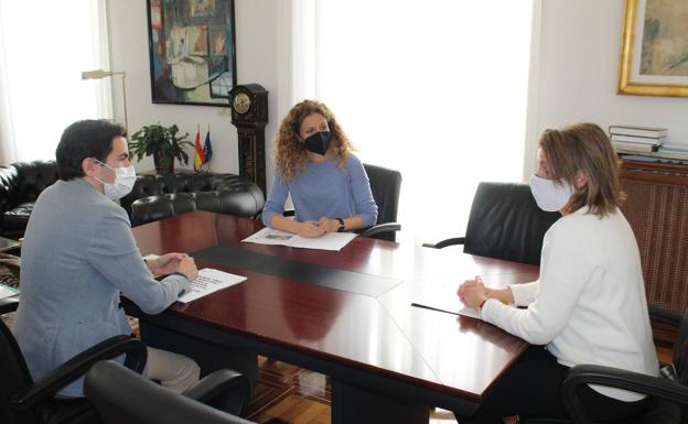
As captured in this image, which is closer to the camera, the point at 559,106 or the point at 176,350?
the point at 176,350

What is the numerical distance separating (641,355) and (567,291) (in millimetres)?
271

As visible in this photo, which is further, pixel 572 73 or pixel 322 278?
pixel 572 73

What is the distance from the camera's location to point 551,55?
348cm

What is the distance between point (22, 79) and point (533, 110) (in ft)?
15.4

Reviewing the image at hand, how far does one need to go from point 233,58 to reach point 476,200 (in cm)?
267

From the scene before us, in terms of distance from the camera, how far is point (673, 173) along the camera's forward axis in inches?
117

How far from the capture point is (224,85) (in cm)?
481

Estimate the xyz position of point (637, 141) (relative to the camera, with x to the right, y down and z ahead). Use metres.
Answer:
(1.47, -0.35, 3.11)

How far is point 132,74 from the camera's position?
17.7 ft

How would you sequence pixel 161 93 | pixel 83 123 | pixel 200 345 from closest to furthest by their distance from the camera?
pixel 83 123
pixel 200 345
pixel 161 93

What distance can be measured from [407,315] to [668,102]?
7.30 ft

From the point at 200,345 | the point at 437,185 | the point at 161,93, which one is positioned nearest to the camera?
the point at 200,345

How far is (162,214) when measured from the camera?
3623 millimetres

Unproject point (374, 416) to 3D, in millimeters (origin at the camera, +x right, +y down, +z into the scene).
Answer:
(100, 675, 2043)

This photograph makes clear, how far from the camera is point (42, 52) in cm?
570

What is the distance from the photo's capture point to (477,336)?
5.44ft

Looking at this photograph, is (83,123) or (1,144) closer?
(83,123)

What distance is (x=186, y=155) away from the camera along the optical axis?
5016mm

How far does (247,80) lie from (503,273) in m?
3.09

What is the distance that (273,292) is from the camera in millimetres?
1989

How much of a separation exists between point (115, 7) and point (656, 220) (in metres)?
4.57

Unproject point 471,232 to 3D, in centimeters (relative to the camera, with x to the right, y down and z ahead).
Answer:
(56, 9, 275)
